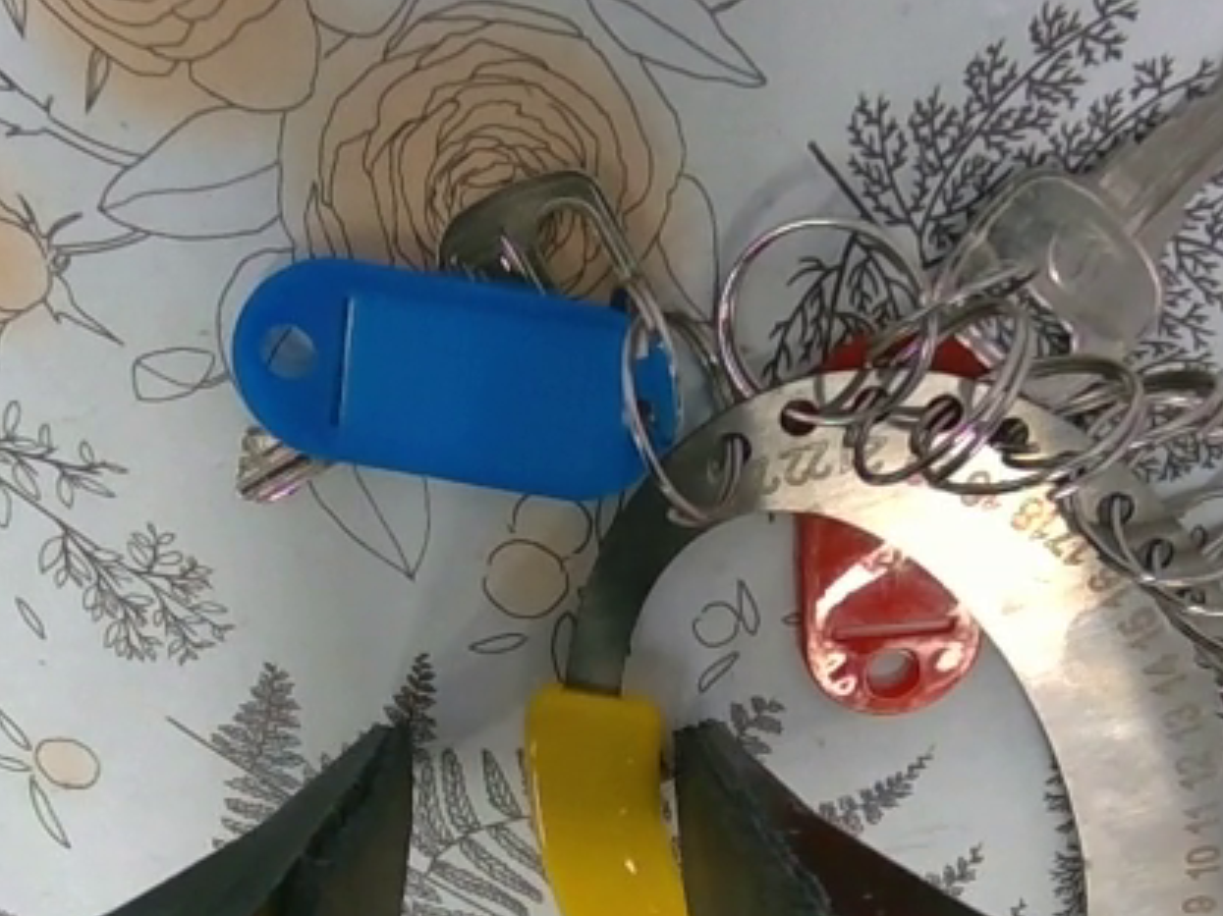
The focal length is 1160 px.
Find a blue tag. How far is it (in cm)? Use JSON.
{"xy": [369, 366], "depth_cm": 12.3}
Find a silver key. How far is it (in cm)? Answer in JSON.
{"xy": [1094, 234], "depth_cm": 12.3}
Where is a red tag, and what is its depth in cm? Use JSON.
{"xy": [885, 634], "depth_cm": 14.3}
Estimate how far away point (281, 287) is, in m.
0.122
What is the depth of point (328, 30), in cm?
11.5
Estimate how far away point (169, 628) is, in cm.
14.4
